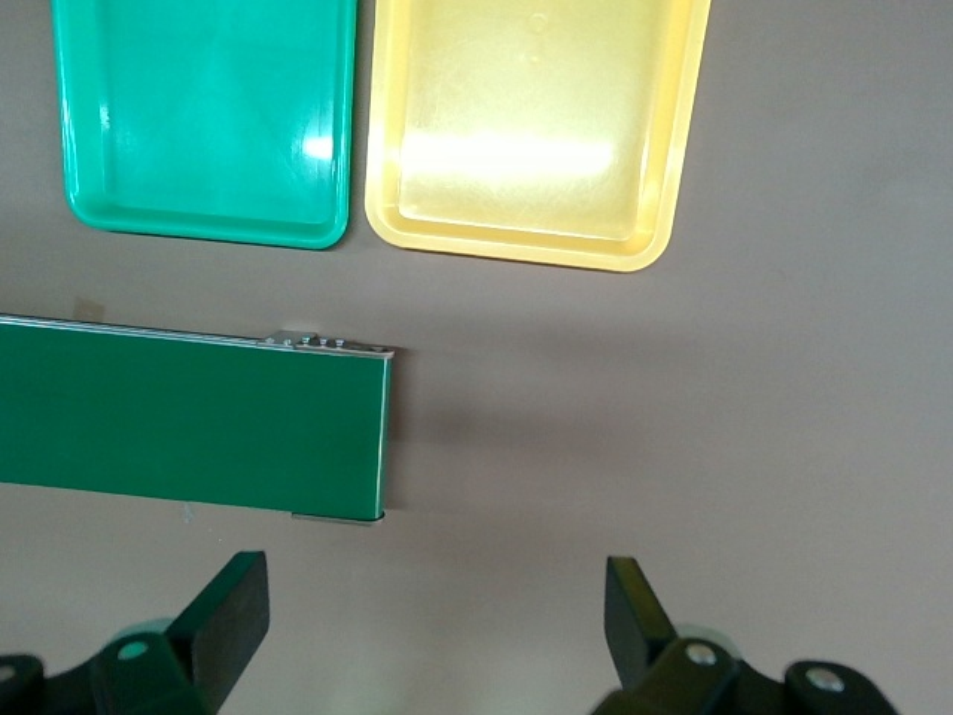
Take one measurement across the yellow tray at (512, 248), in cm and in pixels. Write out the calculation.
Real span ≈ 26.8 cm
Edges: (370, 118), (686, 137)
Span in pixels = √((686 - 370)² + (137 - 118)²) = 317 px
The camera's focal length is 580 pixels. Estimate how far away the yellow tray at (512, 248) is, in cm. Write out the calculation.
Distance from the camera = focal length · real span / span in pixels = 580 · 26.8 / 317 = 49.0 cm
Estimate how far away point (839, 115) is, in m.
0.494
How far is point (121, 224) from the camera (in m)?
0.514
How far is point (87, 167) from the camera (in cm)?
51.2
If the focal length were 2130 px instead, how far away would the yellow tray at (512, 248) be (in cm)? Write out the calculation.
Distance from the camera = focal length · real span / span in pixels = 2130 · 26.8 / 317 = 180.1 cm
